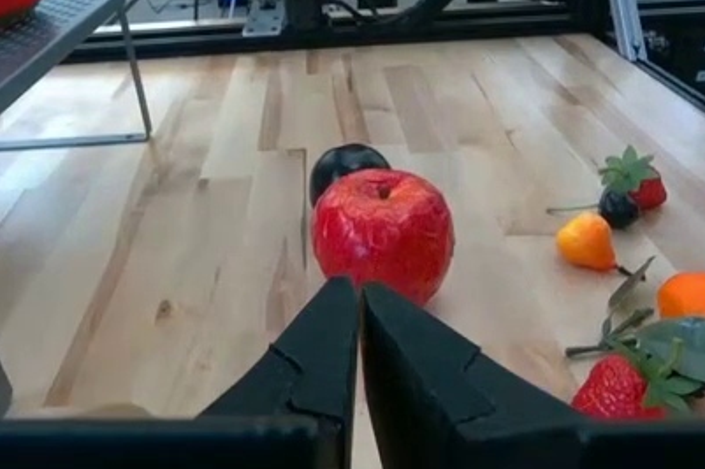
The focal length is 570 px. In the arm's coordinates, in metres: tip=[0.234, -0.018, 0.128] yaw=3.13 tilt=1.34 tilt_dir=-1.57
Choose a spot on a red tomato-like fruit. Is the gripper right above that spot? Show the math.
Red tomato-like fruit: at (382, 230)
Where the gripper would land: below the picture
Offset right in the picture ~ 0.023 m
Offset up in the picture ~ 0.153 m
Picture right, in the arm's axes = (cos(yaw), sin(yaw)) = (cos(3.13), sin(3.13)) = (-1.000, 0.012)
Picture up, in the arm's axes = (-sin(yaw), cos(yaw)) = (-0.012, -1.000)
Move = offset right * picture right + offset up * picture up = 0.023 * (-1.000, 0.012) + 0.153 * (-0.012, -1.000) = (-0.025, -0.153) m
Target = tip + move = (0.234, -0.018) + (-0.025, -0.153) = (0.209, -0.171) m
Distance to move = sqrt((-0.025)**2 + (-0.153)**2) = 0.155 m
Lined up (within 0.02 m)? 0.155 >= 0.02, so no
